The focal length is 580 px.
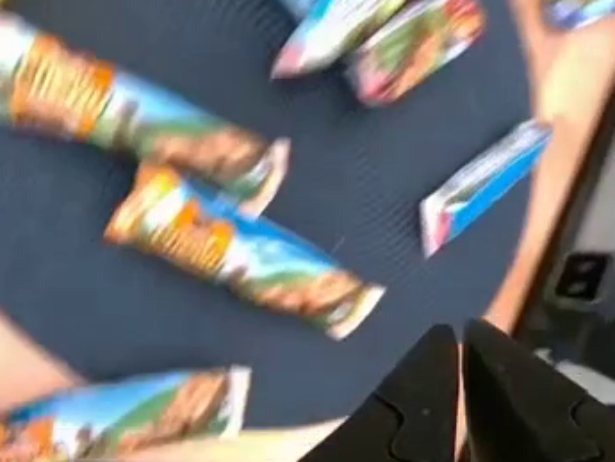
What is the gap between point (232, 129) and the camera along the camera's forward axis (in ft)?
0.937

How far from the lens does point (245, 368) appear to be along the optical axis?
30.4cm

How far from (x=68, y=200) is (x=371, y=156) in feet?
0.548

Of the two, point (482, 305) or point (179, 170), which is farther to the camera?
point (482, 305)

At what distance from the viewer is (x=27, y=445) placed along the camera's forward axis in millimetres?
240

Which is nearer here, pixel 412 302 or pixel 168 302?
pixel 168 302

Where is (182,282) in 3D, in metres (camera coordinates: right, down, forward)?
(-0.059, 0.025, 0.291)

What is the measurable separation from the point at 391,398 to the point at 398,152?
0.300 meters

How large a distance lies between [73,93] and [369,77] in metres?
0.145

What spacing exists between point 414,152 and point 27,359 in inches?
9.38

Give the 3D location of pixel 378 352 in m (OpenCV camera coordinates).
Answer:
(0.044, 0.074, 0.346)

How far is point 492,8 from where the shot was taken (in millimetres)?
406

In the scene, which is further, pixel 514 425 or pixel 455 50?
pixel 455 50

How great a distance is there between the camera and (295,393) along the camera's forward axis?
1.042 ft

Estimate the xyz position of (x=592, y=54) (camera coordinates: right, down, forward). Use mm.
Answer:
(246, -153, 472)

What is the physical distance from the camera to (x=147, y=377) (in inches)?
11.02

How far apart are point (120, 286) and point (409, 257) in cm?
17.1

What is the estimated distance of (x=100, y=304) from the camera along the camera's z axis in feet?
0.895

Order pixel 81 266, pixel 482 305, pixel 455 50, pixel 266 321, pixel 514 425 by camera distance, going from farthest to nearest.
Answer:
pixel 482 305 → pixel 455 50 → pixel 266 321 → pixel 81 266 → pixel 514 425

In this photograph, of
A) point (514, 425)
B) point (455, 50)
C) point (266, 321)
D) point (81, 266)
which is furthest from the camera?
point (455, 50)

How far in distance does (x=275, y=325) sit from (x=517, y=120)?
24.1 centimetres

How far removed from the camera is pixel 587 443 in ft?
0.185

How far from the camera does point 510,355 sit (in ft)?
0.266
